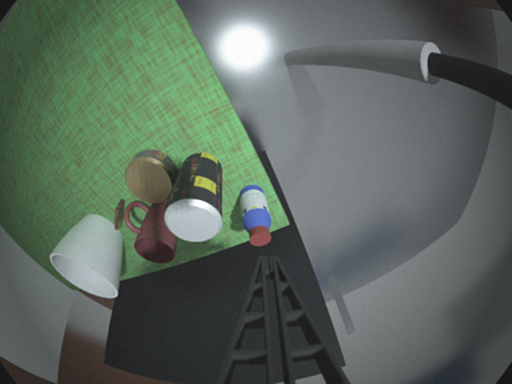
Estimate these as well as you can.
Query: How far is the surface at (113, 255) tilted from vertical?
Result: 11°
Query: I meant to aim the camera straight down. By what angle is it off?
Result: 37°
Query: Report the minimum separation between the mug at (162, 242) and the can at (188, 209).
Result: 6 centimeters
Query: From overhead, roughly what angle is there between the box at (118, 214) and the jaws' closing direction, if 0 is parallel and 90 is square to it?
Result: 59°
